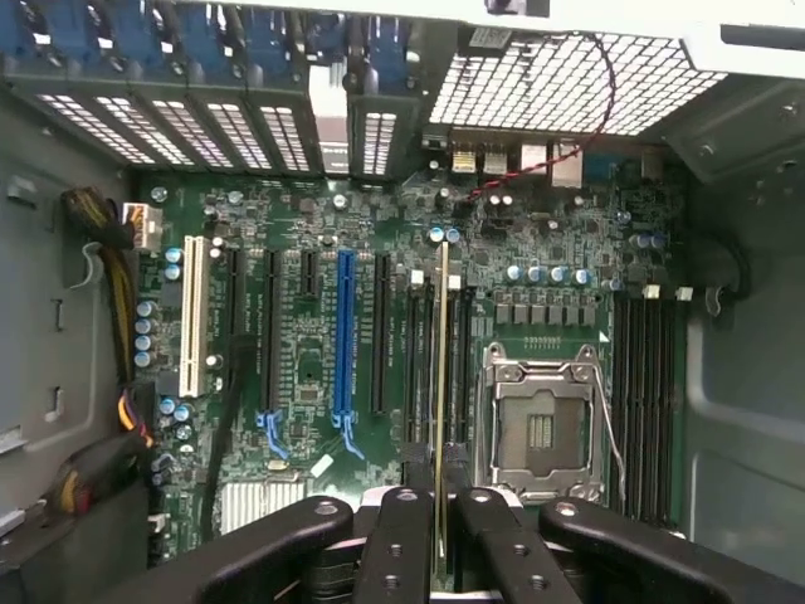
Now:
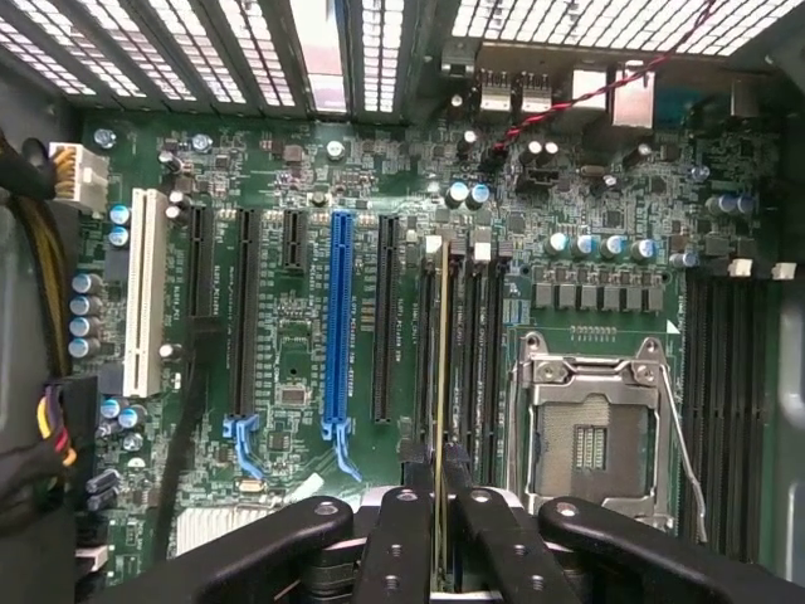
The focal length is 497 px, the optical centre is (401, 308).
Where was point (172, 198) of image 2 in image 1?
[215, 242]
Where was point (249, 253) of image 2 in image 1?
[274, 284]
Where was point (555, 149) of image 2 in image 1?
[510, 200]
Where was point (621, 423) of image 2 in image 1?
[564, 412]
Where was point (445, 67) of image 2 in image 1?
[425, 142]
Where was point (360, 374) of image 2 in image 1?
[361, 376]
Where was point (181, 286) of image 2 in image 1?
[221, 310]
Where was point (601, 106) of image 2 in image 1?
[544, 172]
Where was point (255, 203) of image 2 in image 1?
[278, 244]
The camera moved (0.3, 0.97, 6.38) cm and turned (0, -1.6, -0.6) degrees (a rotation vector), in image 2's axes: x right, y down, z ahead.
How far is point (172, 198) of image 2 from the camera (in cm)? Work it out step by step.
Match in image 1: (215, 242)
Lens distortion: small
With the camera's turn undone = (215, 242) rotated by (0, 1.6, 0.6) degrees = (231, 241)
Disparity in x = 231 - 172 = 59 px
Pixels from centre = 231 - 401 = -170 px
Depth = (focal length * move right - pixels from centre * move ahead) / disparity = (497 * 0.3 - (-170) * 6.38) / 59 = (149.1 - (-1084.6)) / 59 = 1233.7 / 59 = 20.9 cm
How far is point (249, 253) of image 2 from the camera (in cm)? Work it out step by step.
Match in image 1: (274, 284)
Lens distortion: small
With the camera's turn undone = (274, 284) rotated by (0, 1.6, 0.6) degrees = (289, 283)
Disparity in x = 289 - 249 = 40 px
Pixels from centre = 289 - 401 = -112 px
Depth = (focal length * move right - pixels from centre * move ahead) / disparity = (497 * 0.3 - (-112) * 6.38) / 40 = (149.1 - (-714.56)) / 40 = 863.66 / 40 = 21.6 cm
